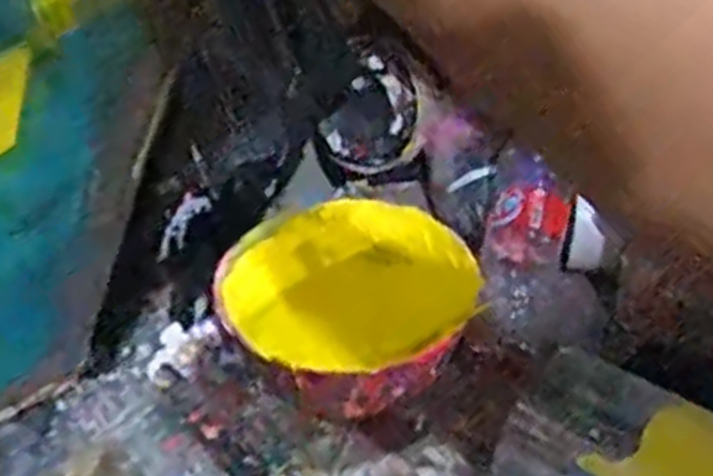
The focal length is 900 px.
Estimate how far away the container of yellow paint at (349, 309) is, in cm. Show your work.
Edges: (260, 223), (428, 386)
True span ≈ 15.9 cm
Apparent span = √((428 − 260)² + (386 − 223)²) = 234 px
Distance from the camera = focal length × true span / apparent span = 900 × 15.9 / 234 = 61.2 cm
